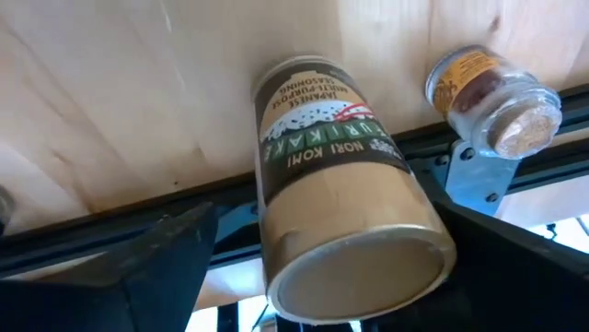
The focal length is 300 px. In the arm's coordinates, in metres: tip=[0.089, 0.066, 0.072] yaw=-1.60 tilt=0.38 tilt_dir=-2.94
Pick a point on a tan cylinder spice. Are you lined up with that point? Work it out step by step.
Tan cylinder spice: at (359, 253)
Spot straight below the gripper: (321, 216)
Error right in the image ~ 0.006 m
Error up in the image ~ 0.015 m (measured parallel to the ground, though from here the point appears below the landing spot)
Image right, in the arm's axes = (cos(yaw), sin(yaw)) = (cos(-1.60), sin(-1.60)) = (-0.029, -1.000)
Image up, in the arm's axes = (-sin(yaw), cos(yaw)) = (1.000, -0.029)
Move = error right * image right + error up * image up = 0.006 * (-0.029, -1.000) + 0.015 * (1.000, -0.029) = (0.015, -0.006) m
Goal = tip + move = (0.089, 0.066) + (0.015, -0.006) = (0.104, 0.060) m
Length of the move = sqrt(0.015**2 + (-0.006)**2) = 0.016 m
Lined up (within 0.02 m)? 0.016 < 0.02, so yes
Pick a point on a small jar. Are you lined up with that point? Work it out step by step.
Small jar: at (500, 109)
Spot straight below the gripper: (321, 216)
Error right in the image ~ 0.087 m
Error up in the image ~ 0.018 m
Image right, in the arm's axes = (cos(yaw), sin(yaw)) = (cos(-1.60), sin(-1.60)) = (-0.029, -1.000)
Image up, in the arm's axes = (-sin(yaw), cos(yaw)) = (1.000, -0.029)
Move = error right * image right + error up * image up = 0.087 * (-0.029, -1.000) + 0.018 * (1.000, -0.029) = (0.015, -0.088) m
Goal = tip + move = (0.089, 0.066) + (0.015, -0.088) = (0.104, -0.022) m
Length of the move = sqrt(0.015**2 + (-0.088)**2) = 0.089 m
Lined up (within 0.02 m)? 0.089 >= 0.02, so no
